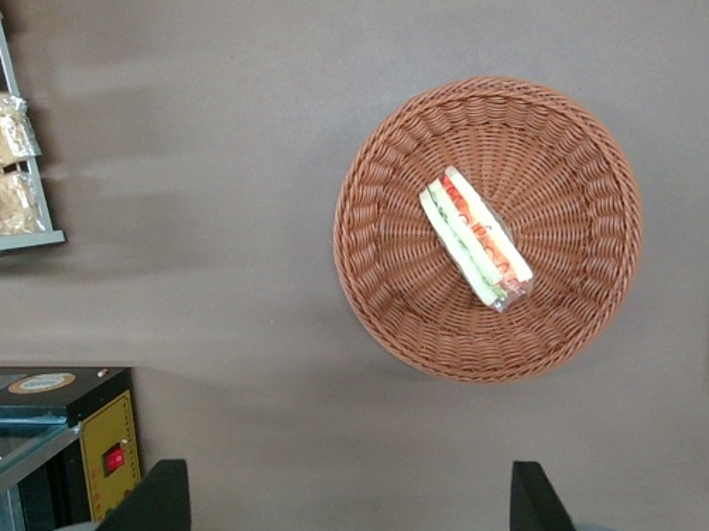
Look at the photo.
Operator: How far apart, point to point, are the sandwich at (478, 239) and pixel (653, 261)? Give it in cm.
Robot: 21.6 centimeters.
Operator: Pixel (653, 261) is how far from the camera? Give it in cm.
Robot: 55.3 centimeters.
Operator: Any idea how far pixel (541, 280) is from the basket at (561, 133)? Give it in cm.
Robot: 14.8 centimeters.
